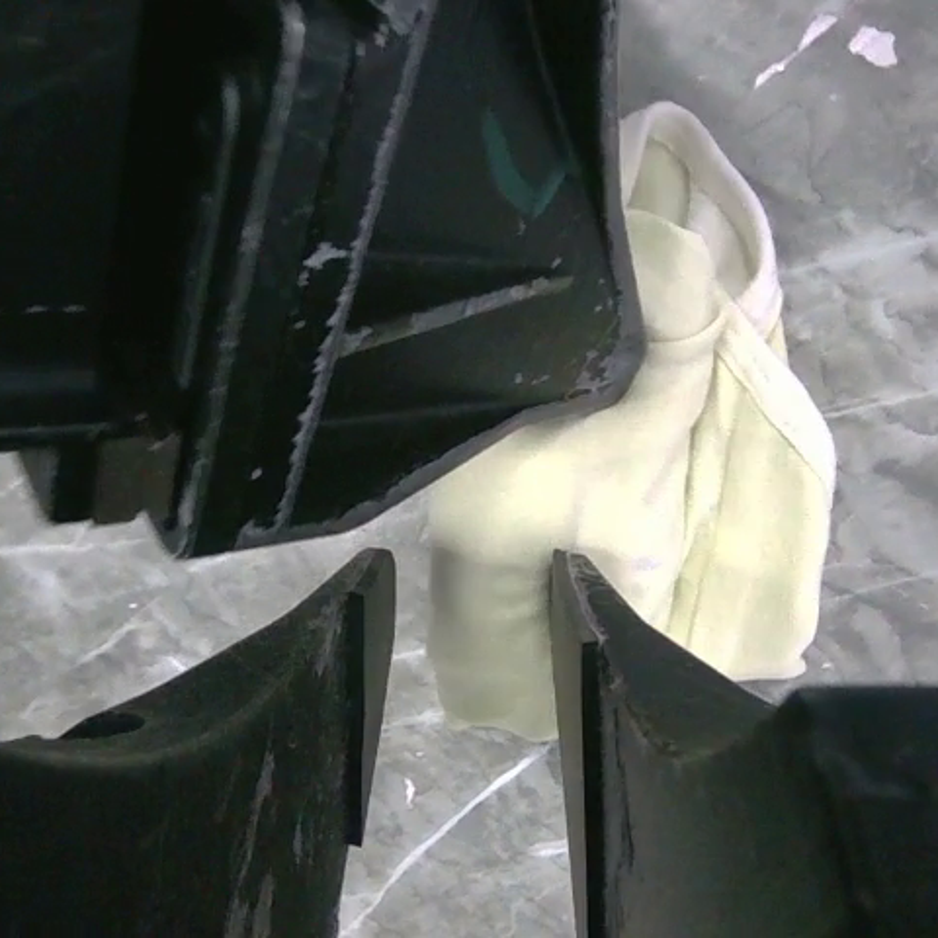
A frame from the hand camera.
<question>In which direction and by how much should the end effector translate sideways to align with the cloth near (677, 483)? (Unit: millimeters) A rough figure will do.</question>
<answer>Right 37 millimeters.</answer>
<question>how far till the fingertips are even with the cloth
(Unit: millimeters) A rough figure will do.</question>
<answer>15 millimeters.</answer>
